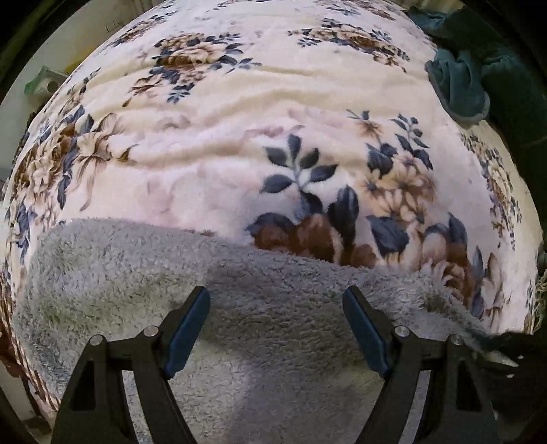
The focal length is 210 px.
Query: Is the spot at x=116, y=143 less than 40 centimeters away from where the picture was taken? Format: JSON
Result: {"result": true}
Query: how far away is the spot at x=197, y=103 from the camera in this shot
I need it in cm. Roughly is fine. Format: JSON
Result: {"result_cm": 22}
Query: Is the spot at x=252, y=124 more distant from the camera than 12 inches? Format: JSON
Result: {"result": false}
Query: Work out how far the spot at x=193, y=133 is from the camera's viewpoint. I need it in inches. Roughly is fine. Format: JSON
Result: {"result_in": 8}
